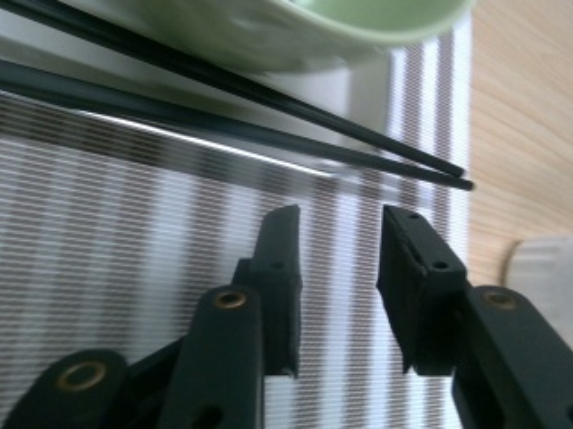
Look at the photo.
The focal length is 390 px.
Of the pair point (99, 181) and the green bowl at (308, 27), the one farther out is point (99, 181).
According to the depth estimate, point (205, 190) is 129 millimeters from the camera.
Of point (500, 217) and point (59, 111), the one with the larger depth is point (500, 217).
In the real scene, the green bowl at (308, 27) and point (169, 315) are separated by 90 millimeters, point to point.
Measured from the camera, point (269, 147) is 139 millimeters away.
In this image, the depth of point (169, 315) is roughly 120 millimeters.
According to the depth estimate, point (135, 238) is 117 millimeters from the camera.
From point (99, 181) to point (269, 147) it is 56 millimeters.
